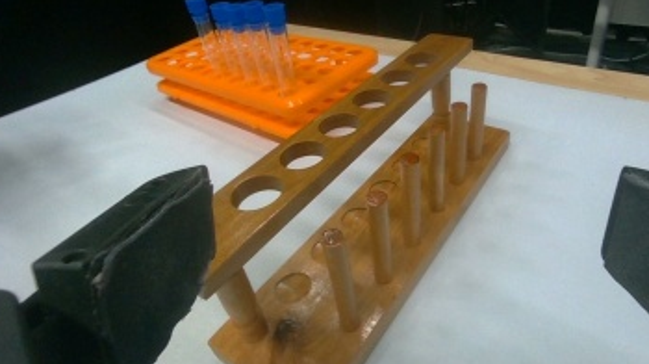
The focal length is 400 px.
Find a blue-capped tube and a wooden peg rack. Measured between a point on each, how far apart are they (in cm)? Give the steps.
Blue-capped tube: pixel (273, 8), depth ≈ 29.0 cm
Wooden peg rack: pixel (299, 333), depth ≈ 19.5 cm
Offset across the image ≈ 19.6 cm
Depth offset = 29.0 − 19.5 = 9.5 cm
Total distance = √(offset across the image² + depth offset²) = √(19.6² + 9.5²) = 21.8 cm
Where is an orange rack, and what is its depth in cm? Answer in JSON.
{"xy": [332, 64], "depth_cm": 38.3}
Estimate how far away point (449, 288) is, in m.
0.22
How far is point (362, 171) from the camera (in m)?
0.32
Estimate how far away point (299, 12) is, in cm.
173.3
